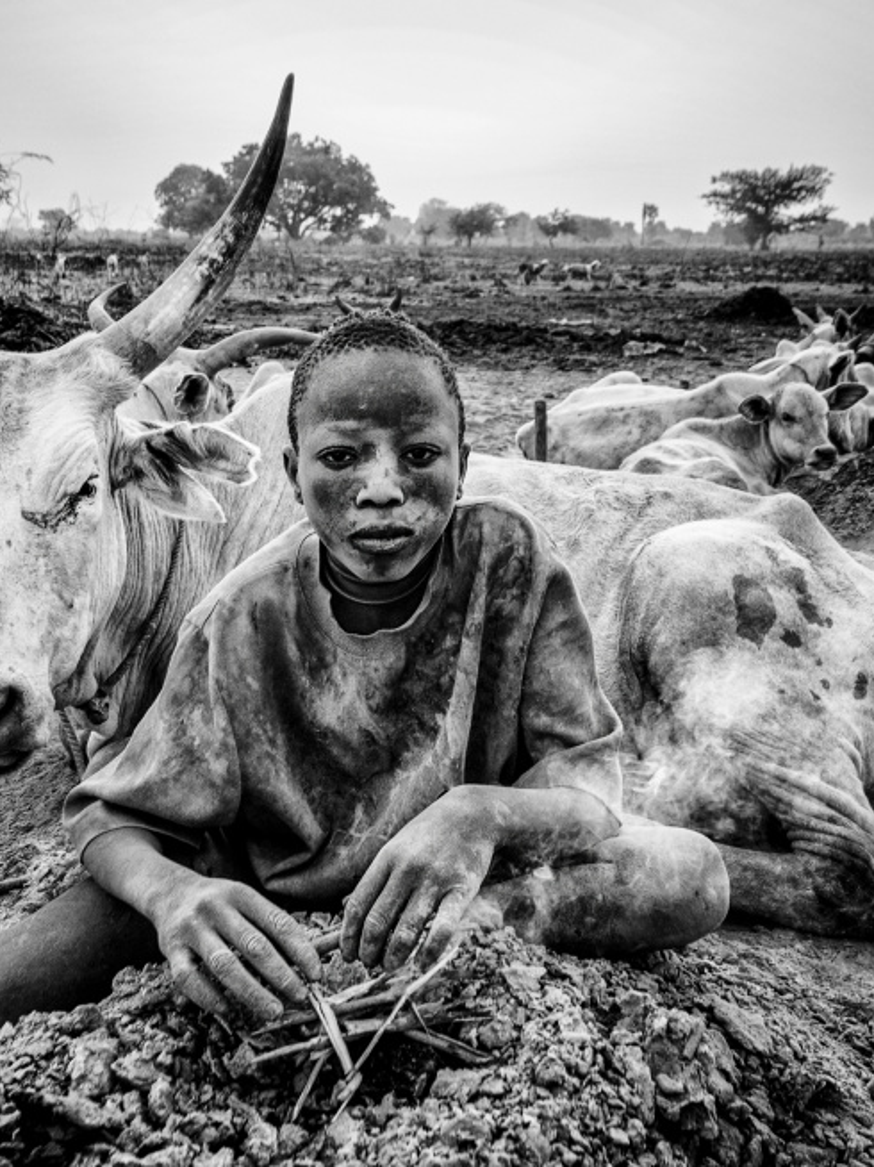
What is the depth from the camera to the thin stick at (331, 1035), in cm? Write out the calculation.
Edges: (311, 984), (352, 1072)
True size across the line of sight ≈ 14.5 cm
Size in pixels = sqrt((352 - 311)^2 + (1072 - 984)^2) = 97 px
Focal length ≈ 900 px
Distance = focal length * true size / size in pixels = 900 * 14.5 / 97 = 134.5 cm
